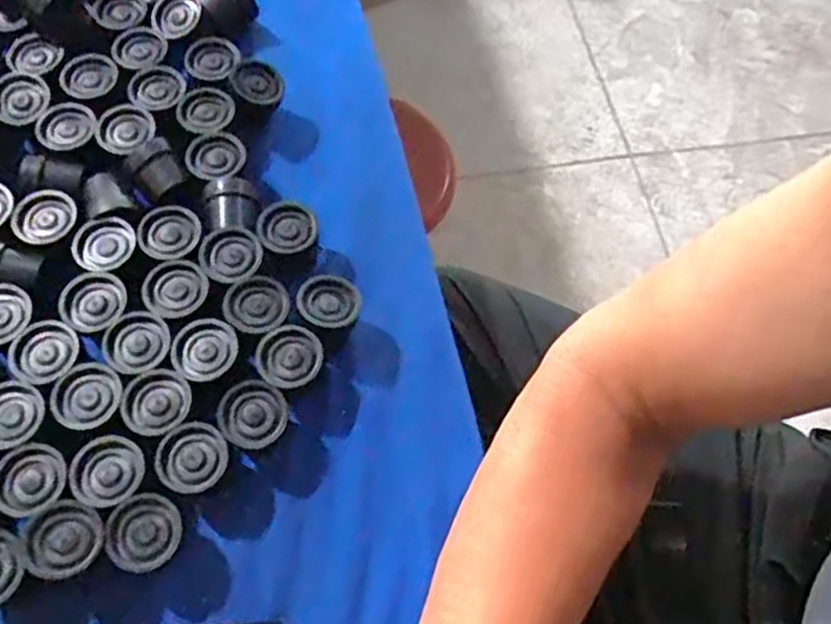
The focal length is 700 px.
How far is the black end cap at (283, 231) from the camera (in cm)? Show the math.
Opposite edges: (256, 228), (317, 228)
Physical size ≈ 3.7 cm
Size in pixels = 317 - 256 = 61 px
Distance from the camera = focal length * physical size / size in pixels = 700 * 3.7 / 61 = 42.5 cm
